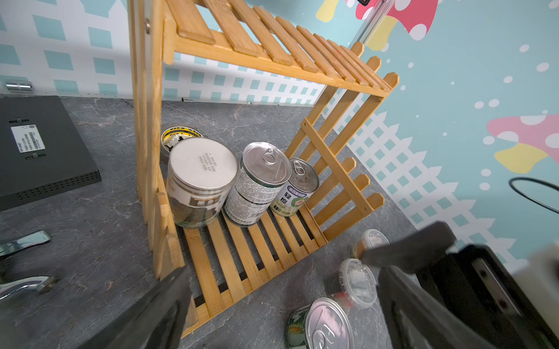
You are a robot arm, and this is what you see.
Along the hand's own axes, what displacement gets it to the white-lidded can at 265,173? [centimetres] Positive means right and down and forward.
(-2.3, +3.6, +17.2)
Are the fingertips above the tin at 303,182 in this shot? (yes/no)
No
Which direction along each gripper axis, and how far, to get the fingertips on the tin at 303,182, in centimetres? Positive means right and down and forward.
(+3.9, +9.0, +24.2)
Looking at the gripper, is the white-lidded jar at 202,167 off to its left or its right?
left
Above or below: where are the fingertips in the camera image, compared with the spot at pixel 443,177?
Below
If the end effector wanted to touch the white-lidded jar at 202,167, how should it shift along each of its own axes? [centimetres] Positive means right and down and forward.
(-10.0, +2.1, +15.7)
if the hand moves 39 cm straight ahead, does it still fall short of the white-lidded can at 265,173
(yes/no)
No
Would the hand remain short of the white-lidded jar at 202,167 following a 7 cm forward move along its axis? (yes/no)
Yes
